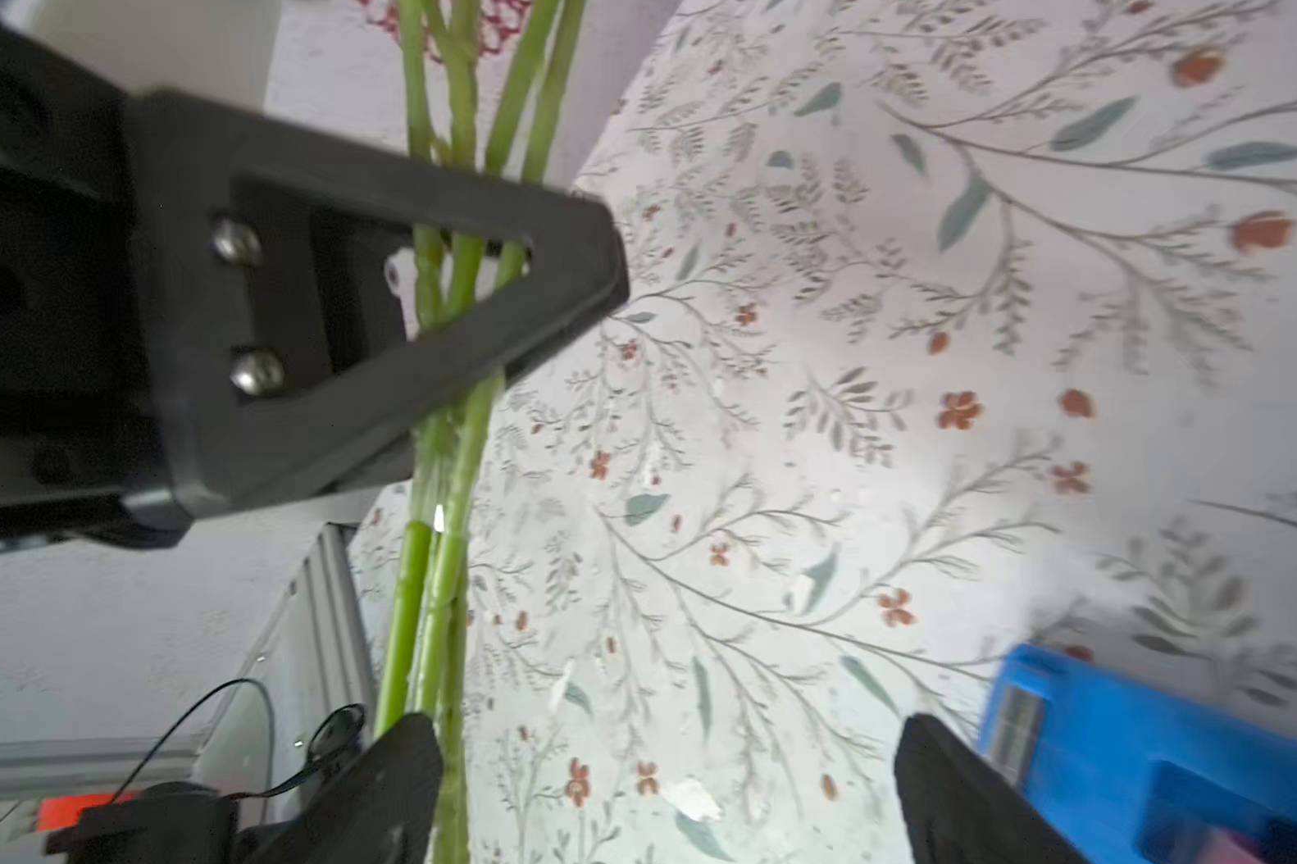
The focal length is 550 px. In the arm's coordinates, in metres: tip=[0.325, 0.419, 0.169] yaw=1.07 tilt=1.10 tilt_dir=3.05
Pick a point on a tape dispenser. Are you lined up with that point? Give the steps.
Tape dispenser: at (1216, 763)
Where the gripper would land if lowered straight down: (923, 754)
Gap right in the picture ≈ 0.077 m
Gap up in the picture ≈ -0.001 m
Picture right, in the arm's axes = (cos(yaw), sin(yaw)) = (cos(1.07), sin(1.07)) = (0.480, 0.877)
Picture up, in the arm's axes = (-sin(yaw), cos(yaw)) = (-0.877, 0.480)
Move = gap right * picture right + gap up * picture up = 0.077 * (0.480, 0.877) + (-0.001) * (-0.877, 0.480) = (0.038, 0.067) m
Target = tip + move = (0.325, 0.419) + (0.038, 0.067) = (0.363, 0.486) m
Distance to move = sqrt(0.038^2 + 0.067^2) = 0.077 m
Lined up (within 0.02 m)? 0.077 >= 0.02, so no
